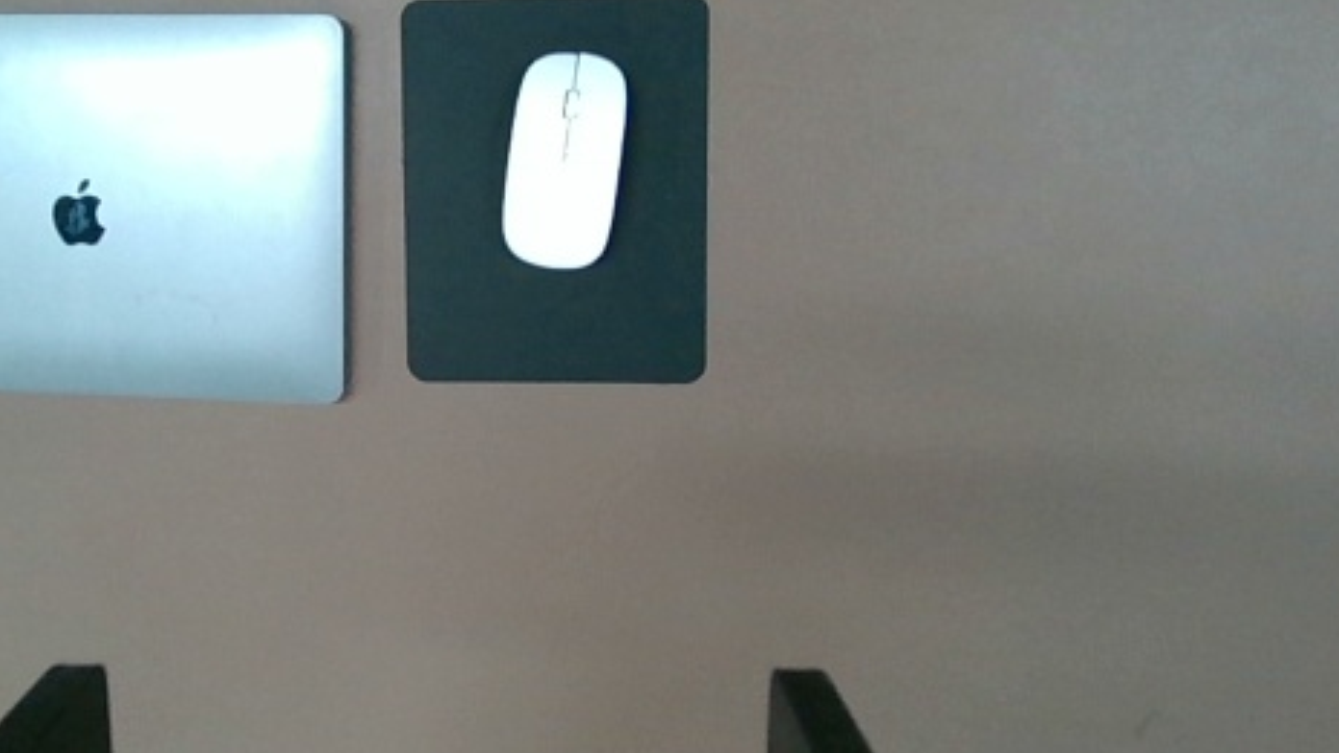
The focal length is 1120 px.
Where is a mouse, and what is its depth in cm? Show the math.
Pixel: (564, 160)
Endpoints: (548, 269), (579, 52)
Size in the image = sqrt((579 - 548)^2 + (269 - 52)^2) = 219 px
Physical size ≈ 11.5 cm
Distance = focal length * physical size / size in the image = 1120 * 11.5 / 219 = 58.8 cm
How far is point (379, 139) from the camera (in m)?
0.611
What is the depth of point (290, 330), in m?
0.622
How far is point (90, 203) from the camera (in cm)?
62.4
